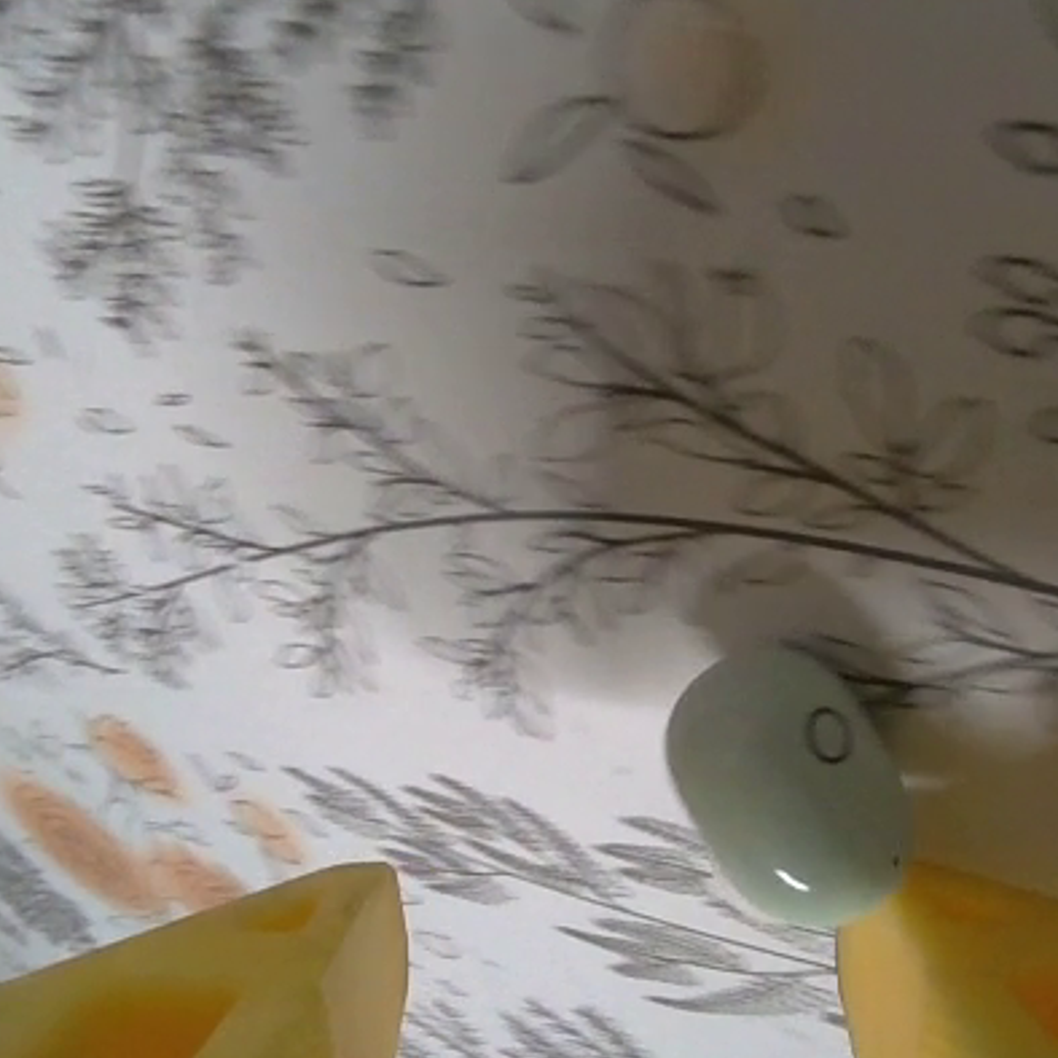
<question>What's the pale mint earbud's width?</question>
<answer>1.6 cm</answer>
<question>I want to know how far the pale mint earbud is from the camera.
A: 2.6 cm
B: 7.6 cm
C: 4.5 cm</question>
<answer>B</answer>
